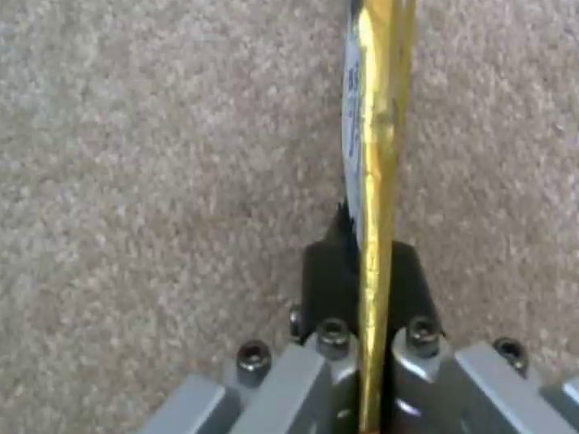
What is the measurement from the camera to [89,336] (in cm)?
12.5

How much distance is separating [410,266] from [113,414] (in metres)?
0.094

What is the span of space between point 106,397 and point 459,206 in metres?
0.123

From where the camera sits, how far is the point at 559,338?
0.120 meters

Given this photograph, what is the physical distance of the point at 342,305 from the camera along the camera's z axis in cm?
10.4

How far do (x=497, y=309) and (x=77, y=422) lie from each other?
0.438 ft

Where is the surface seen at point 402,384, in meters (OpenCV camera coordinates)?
(0.027, 0.030, 0.090)

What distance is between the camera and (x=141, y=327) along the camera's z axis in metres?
0.127

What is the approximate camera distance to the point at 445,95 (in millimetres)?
145

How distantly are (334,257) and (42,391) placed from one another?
0.299 feet

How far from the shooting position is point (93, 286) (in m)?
0.129

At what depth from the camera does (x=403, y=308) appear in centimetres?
10.3

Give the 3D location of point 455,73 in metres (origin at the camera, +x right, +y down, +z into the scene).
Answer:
(0.064, -0.041, 0.148)

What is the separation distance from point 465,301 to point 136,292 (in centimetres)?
10.8

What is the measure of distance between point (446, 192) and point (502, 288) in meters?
0.031

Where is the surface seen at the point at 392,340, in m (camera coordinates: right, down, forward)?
(0.026, 0.023, 0.097)

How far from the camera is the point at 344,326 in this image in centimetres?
9.6

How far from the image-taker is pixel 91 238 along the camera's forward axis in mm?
130
